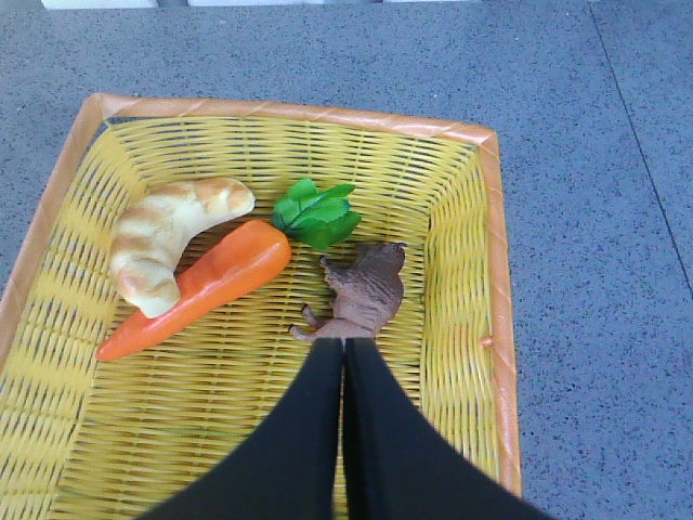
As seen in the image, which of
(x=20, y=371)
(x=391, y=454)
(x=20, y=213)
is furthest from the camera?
(x=20, y=213)

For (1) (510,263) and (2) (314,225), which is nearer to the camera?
(2) (314,225)

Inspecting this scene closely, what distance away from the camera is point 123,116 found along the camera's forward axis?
36.9cm

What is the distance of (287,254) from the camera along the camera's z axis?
361mm

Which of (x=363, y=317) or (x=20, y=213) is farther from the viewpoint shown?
(x=20, y=213)

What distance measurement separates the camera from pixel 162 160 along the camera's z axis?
15.12 inches

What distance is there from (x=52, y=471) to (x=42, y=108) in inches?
11.17

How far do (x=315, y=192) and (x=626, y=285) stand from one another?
0.797 feet

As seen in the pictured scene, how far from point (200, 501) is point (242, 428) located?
0.300m

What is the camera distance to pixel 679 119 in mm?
467

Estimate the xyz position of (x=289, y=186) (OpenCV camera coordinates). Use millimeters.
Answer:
(-40, -46, 400)

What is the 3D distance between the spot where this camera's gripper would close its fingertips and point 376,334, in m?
0.242

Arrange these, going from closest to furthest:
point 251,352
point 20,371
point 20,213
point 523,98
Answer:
point 20,371, point 251,352, point 20,213, point 523,98

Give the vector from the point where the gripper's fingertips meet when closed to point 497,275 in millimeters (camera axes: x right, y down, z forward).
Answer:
(93, -15, 214)

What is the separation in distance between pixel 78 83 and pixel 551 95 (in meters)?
0.405

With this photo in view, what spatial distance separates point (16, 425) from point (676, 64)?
1.927ft

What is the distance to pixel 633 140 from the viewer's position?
1.496 ft

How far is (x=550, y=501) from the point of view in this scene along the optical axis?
341 millimetres

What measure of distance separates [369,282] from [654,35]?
0.386m

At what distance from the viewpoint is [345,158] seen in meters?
0.390

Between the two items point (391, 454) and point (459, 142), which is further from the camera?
point (459, 142)

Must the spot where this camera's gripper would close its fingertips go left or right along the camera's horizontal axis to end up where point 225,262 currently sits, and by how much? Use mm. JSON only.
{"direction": "left", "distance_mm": 80}

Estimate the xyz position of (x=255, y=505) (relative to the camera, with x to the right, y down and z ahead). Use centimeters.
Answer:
(-1.0, 2.8, 5.9)

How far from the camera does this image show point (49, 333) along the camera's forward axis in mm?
320

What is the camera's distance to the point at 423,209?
40.8cm

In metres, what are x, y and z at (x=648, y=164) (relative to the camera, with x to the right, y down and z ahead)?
(0.253, -0.069, 0.447)

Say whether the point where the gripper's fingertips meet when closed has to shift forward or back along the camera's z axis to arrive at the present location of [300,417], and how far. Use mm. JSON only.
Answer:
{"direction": "back", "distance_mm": 36}
